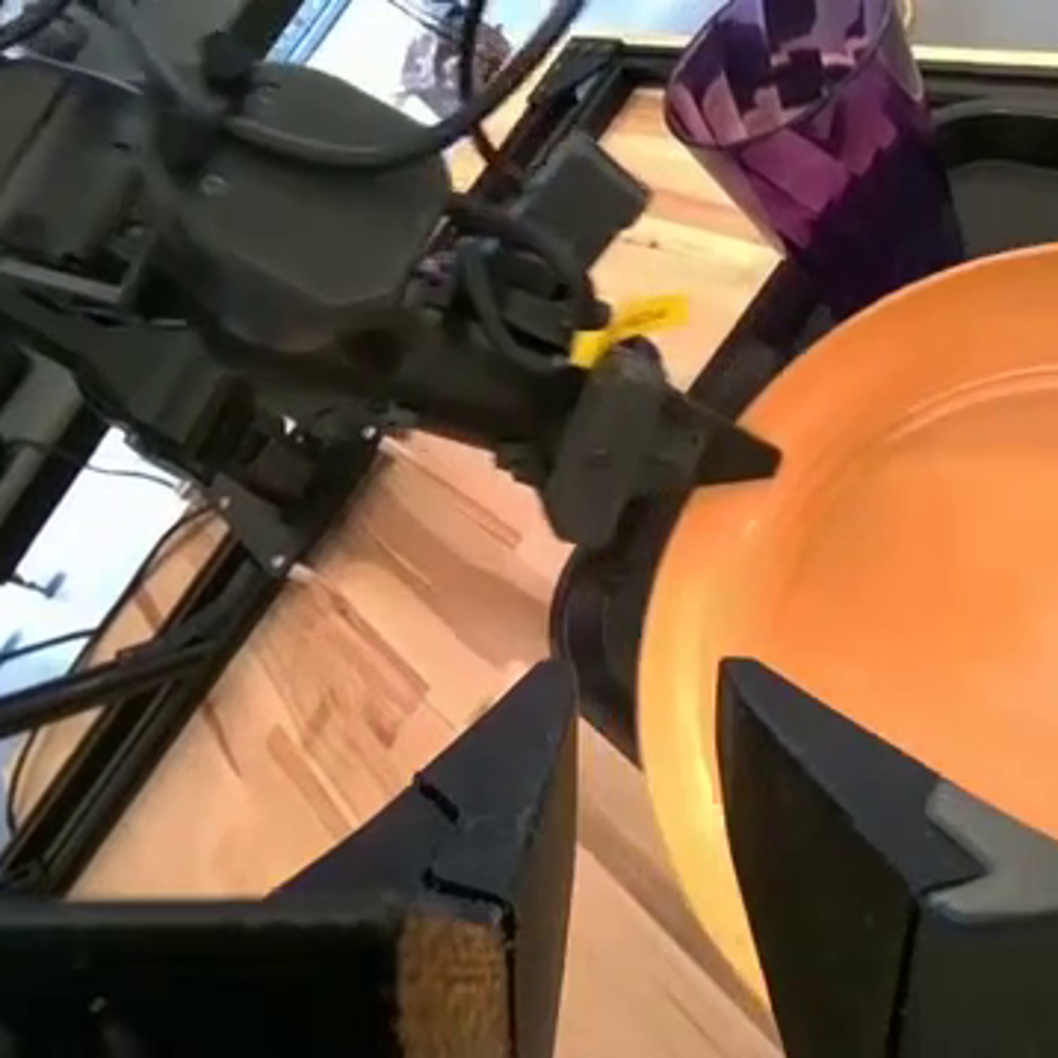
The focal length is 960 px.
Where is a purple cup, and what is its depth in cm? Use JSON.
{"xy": [820, 178], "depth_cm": 35.9}
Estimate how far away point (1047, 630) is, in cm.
35.5
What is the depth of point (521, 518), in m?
0.565
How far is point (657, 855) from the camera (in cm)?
42.3
